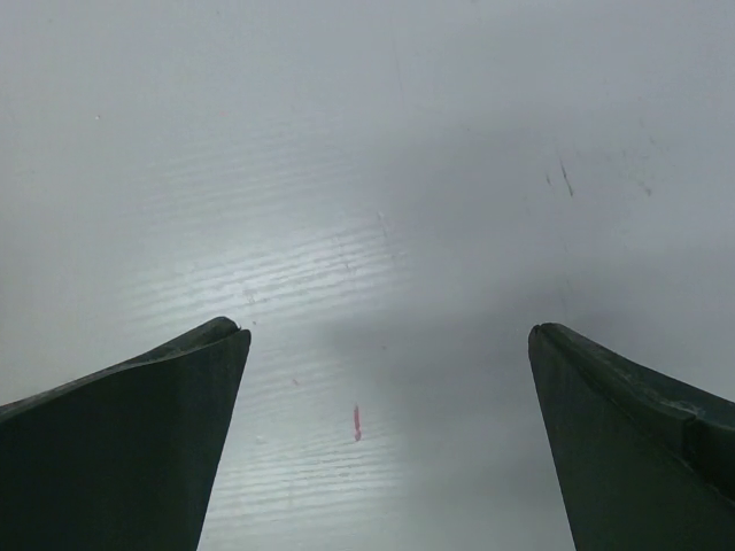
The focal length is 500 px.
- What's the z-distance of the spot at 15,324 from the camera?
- ~9.9 inches.
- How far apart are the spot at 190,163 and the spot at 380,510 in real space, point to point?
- ~7.4 inches.
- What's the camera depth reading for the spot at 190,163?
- ~9.6 inches.
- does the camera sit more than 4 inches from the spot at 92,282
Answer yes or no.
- Yes.
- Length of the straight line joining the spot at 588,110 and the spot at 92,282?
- ~9.9 inches.
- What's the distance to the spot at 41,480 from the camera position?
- ~2.7 inches.
